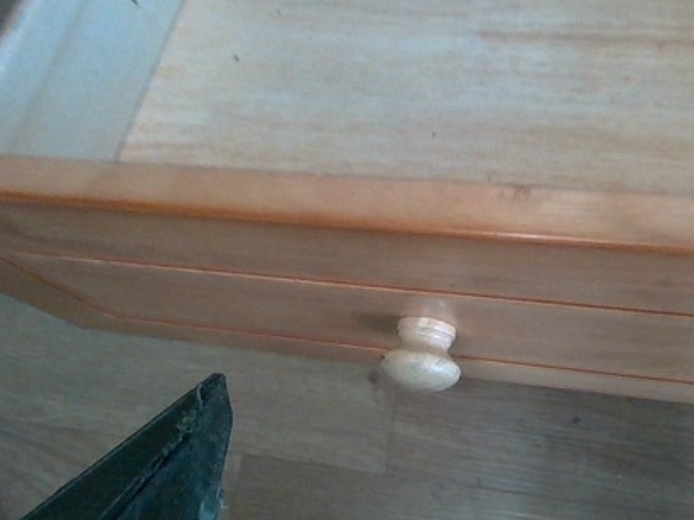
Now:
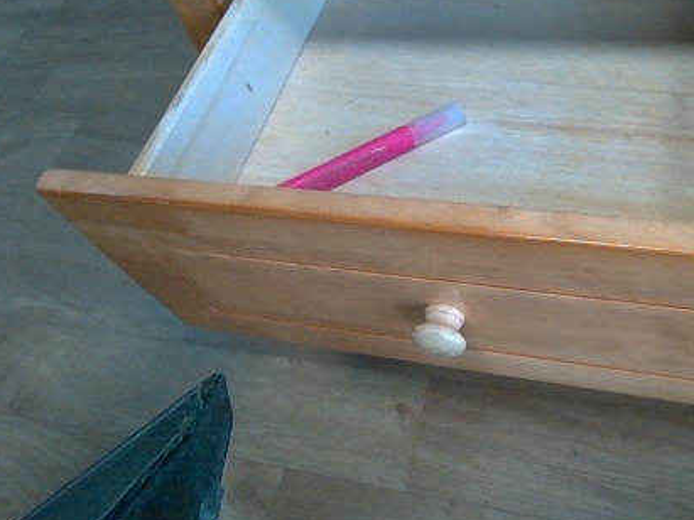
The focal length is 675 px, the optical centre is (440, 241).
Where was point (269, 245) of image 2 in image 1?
[150, 248]
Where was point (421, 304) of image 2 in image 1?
[391, 316]
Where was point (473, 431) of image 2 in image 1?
[458, 399]
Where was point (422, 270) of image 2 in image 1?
[391, 280]
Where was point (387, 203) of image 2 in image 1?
[325, 185]
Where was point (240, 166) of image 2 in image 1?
[131, 110]
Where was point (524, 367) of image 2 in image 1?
[536, 376]
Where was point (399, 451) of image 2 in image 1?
[374, 427]
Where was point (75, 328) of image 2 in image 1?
out of view
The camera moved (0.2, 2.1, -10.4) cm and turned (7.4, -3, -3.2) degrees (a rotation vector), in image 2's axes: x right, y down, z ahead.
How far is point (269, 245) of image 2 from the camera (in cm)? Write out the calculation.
Same point in image 1: (150, 248)
Lens distortion: small
Corrected for the turn = (150, 248) rotated by (-7.4, 3, 3.2) degrees = (186, 320)
Disparity in x = 186 - 269 = -83 px
Pixels from centre = 186 - 440 = -254 px
Depth = (focal length * move right - pixels from centre * move ahead) / disparity = (675 * 0.2 - (-254) * (-10.4)) / (-83) = (135 - 2641.6) / (-83) = -2506.6 / (-83) = 30.2 cm
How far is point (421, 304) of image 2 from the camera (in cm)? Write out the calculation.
Same point in image 1: (391, 316)
Lens distortion: small
Corrected for the turn = (391, 316) rotated by (-7.4, 3, 3.2) degrees = (419, 404)
Disparity in y = 404 - 304 = 100 px
Pixels from centre = 404 - 241 = 163 px
Depth = (focal length * move down - pixels from centre * move ahead) / disparity = (675 * 2.1 - 163 * (-10.4)) / 100 = (1417.5 - (-1695.2)) / 100 = 3112.7 / 100 = 31.1 cm
